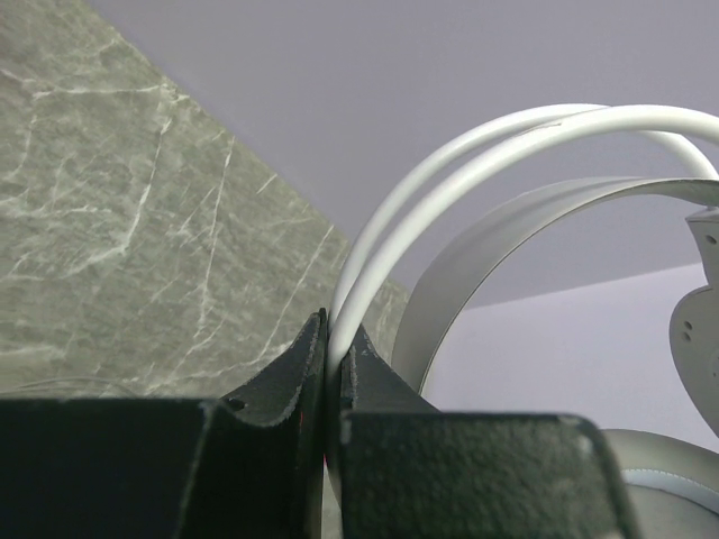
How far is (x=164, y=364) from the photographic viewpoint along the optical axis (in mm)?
511

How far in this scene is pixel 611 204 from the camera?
0.70 meters

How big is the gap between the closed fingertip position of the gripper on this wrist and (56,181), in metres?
0.46

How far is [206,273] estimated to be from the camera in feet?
1.93

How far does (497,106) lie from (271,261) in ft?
1.29

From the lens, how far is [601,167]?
649 millimetres

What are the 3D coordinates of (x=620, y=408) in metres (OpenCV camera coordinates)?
(0.446, 0.231, 0.740)

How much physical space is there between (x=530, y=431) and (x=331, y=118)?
25.67 inches

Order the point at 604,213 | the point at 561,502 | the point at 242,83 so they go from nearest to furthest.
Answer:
1. the point at 561,502
2. the point at 242,83
3. the point at 604,213

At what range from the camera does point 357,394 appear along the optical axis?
80 mm

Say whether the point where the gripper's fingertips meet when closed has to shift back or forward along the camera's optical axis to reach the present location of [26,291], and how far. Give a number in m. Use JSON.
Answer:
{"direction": "forward", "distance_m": 0.270}

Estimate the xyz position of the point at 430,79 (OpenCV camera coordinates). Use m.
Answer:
(0.094, -0.249, 0.564)

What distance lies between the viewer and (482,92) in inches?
22.35

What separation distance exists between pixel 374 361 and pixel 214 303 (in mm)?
524

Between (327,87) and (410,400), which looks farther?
(327,87)

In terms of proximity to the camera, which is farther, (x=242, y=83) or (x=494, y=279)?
(x=494, y=279)

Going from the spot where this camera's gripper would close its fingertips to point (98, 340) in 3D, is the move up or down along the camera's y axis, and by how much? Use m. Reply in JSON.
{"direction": "down", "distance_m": 0.055}

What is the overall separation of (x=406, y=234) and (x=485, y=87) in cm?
52.6

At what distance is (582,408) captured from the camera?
30.57 inches

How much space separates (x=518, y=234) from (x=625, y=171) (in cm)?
63.9

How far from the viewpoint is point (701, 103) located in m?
0.53

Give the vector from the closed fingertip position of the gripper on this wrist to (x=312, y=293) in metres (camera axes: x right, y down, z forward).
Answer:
(-0.070, 0.018, 0.596)

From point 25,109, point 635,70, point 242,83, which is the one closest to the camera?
point 25,109

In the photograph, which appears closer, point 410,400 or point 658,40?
point 410,400

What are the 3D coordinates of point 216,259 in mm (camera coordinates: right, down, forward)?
(-195, -17, 605)

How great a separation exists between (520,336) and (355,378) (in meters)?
0.91

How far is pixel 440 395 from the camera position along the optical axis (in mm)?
966
